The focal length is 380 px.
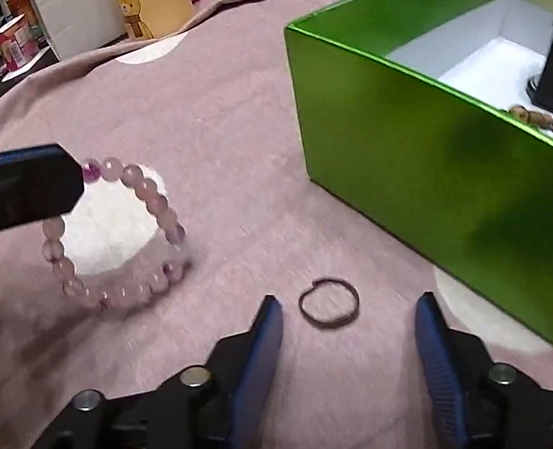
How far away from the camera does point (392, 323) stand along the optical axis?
12.4cm

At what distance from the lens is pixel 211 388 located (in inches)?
3.12

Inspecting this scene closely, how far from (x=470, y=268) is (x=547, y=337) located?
0.131 ft

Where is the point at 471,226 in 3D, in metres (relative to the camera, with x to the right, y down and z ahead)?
(0.058, 0.001, 0.102)

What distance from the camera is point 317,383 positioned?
116 mm

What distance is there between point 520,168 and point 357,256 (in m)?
0.077

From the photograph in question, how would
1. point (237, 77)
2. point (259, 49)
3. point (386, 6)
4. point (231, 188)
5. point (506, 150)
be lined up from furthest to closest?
point (259, 49) > point (237, 77) > point (231, 188) > point (386, 6) > point (506, 150)

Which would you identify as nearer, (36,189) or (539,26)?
(36,189)

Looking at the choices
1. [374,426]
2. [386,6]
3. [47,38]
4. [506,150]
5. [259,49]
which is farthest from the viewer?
[47,38]

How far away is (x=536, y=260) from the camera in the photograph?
3.42 inches

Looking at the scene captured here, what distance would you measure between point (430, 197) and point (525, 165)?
39 mm

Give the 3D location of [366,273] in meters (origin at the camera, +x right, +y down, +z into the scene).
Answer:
(0.033, 0.018, 0.137)

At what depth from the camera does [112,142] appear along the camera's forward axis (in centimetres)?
21.9

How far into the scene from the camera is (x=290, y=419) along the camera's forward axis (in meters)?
0.111

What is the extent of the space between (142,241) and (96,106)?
0.150m

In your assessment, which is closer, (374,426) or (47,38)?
(374,426)

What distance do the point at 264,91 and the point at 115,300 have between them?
14.7cm

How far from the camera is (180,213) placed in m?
0.173

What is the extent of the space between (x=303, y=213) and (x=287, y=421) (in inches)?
3.32

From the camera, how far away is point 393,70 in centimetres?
8.8

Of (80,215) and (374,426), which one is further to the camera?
(80,215)

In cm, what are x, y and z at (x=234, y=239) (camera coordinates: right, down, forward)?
(-1.8, 0.6, 15.8)

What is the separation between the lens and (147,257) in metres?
0.161
